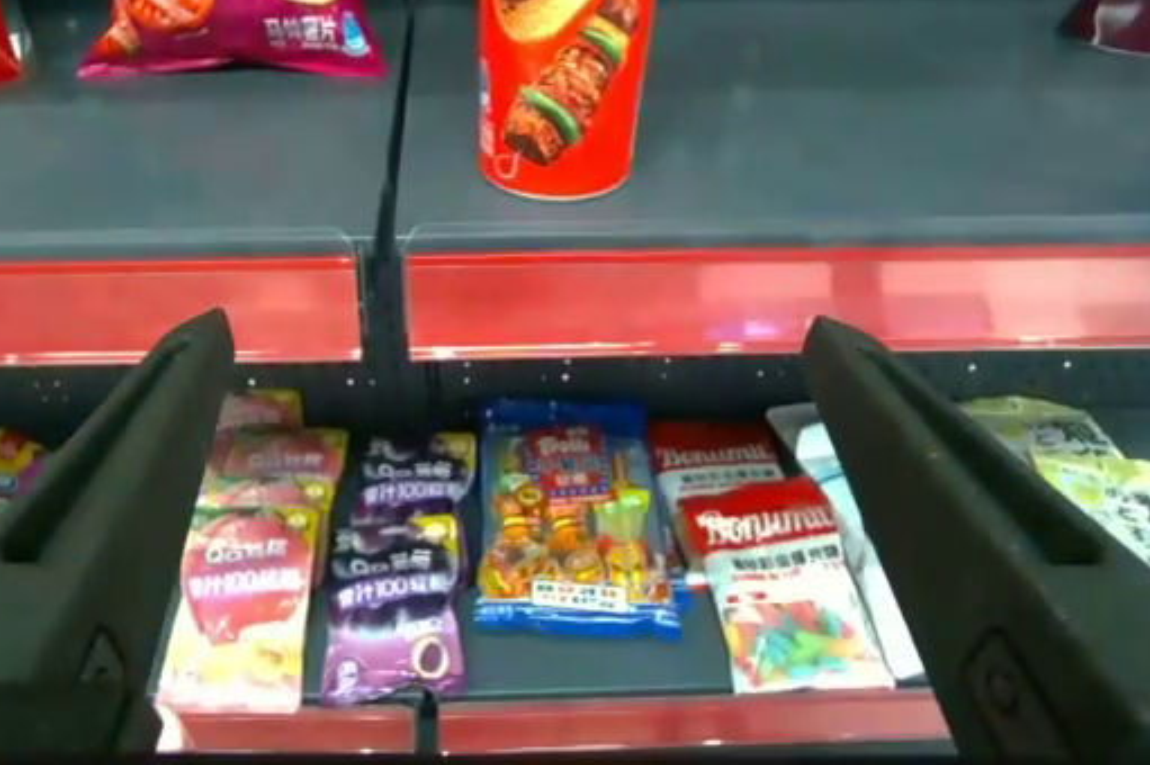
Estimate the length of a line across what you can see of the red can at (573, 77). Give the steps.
Real size ≈ 5.8 cm
Edges: (484, 77), (642, 77)
Size in the image = 642 - 484 = 158 px
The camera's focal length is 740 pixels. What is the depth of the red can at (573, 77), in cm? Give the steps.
Depth = focal length × real size / size in the image = 740 × 5.8 / 158 = 27.2 cm
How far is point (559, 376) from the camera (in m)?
0.724
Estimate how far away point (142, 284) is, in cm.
26.6
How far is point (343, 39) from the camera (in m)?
0.391
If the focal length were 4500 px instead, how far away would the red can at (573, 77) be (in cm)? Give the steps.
Depth = focal length × real size / size in the image = 4500 × 5.8 / 158 = 165.2 cm
